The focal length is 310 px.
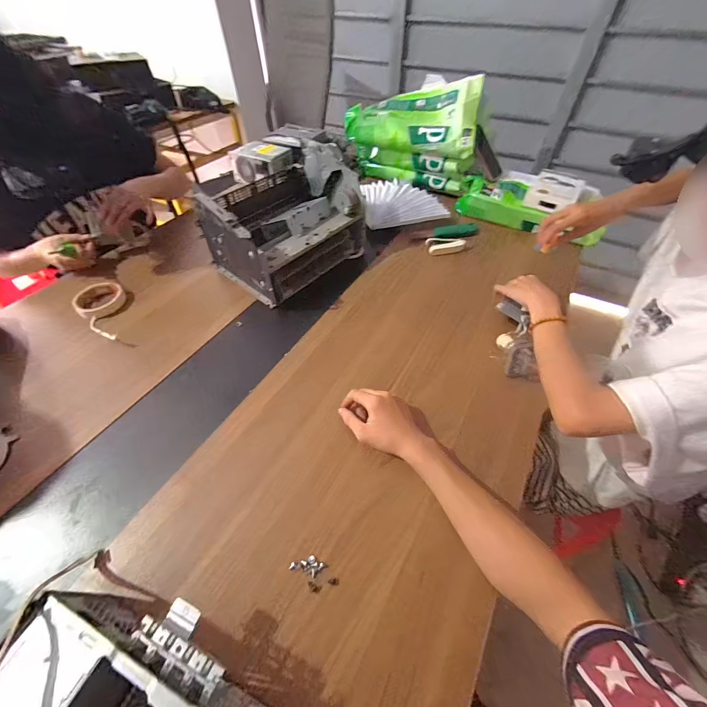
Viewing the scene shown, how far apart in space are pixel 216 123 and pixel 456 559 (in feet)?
7.540

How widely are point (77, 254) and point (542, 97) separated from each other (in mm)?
2068

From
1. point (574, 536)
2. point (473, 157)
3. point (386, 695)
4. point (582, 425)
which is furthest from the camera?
point (574, 536)

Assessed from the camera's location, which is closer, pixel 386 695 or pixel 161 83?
pixel 386 695

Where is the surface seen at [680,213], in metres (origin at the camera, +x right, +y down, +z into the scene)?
(0.553, -0.238, 0.534)

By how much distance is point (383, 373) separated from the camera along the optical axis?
552mm

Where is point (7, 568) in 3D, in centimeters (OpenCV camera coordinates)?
(-42.0, 26.1, 38.2)

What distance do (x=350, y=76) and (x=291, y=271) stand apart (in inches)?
68.65

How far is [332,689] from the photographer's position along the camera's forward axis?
1.041ft

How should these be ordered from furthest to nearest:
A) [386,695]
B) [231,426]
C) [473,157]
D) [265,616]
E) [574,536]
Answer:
[574,536], [473,157], [231,426], [265,616], [386,695]

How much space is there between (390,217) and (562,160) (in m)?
1.870

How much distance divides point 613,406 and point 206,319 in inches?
30.16

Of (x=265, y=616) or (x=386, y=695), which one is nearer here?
(x=386, y=695)

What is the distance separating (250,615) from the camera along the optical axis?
0.353 m

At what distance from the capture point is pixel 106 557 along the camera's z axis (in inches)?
15.19

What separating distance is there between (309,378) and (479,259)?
1.725ft

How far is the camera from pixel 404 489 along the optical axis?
0.425 meters

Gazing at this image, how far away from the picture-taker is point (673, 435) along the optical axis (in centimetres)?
36.8

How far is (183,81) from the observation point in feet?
6.196

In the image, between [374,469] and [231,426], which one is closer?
[374,469]

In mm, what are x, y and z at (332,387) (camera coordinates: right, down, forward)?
(-36, 58, 546)

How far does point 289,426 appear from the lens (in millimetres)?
504

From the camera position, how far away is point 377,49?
1642mm
